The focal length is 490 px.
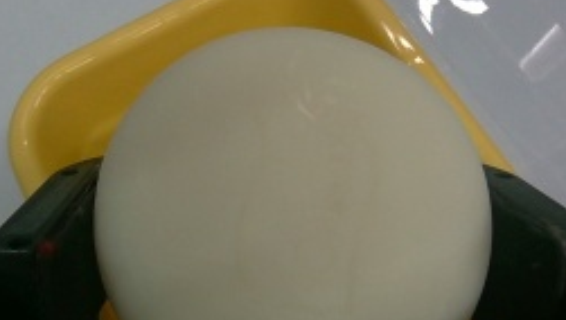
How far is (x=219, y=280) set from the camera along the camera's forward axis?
6.6cm

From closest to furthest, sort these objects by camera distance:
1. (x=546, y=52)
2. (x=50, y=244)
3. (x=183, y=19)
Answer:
(x=50, y=244) → (x=183, y=19) → (x=546, y=52)

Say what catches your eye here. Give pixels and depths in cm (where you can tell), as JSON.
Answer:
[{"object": "clear lid", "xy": [546, 41]}, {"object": "yellow tray", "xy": [95, 98], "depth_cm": 11.4}, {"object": "smooth white ball", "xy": [294, 228], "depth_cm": 6.8}]

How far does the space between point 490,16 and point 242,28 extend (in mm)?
80

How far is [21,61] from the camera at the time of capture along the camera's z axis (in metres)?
0.151

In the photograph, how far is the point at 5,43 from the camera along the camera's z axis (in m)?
0.153

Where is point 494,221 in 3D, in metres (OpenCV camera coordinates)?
(0.035, 0.010, 0.084)

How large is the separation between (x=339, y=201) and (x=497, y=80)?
0.328 ft

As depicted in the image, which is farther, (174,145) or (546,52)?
(546,52)

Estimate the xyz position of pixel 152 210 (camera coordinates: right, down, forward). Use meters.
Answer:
(-0.019, 0.007, 0.070)

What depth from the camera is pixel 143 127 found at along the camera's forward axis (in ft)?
0.249

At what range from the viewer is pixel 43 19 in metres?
0.155

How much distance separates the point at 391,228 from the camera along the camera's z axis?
6.9cm

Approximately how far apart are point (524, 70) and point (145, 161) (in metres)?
0.121

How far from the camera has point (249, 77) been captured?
0.075 meters

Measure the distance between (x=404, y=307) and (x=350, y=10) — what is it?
2.93 inches

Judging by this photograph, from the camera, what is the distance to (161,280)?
0.220 ft

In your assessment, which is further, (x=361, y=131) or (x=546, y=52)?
(x=546, y=52)
